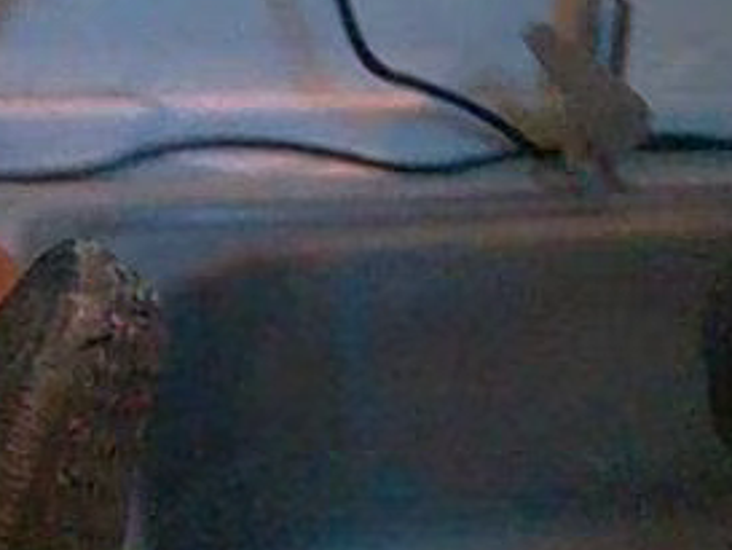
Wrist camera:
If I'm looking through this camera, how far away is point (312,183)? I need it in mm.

527

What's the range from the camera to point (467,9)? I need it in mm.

551

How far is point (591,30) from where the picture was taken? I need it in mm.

521

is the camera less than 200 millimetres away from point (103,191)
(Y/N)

N.

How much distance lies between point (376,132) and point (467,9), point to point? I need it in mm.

80

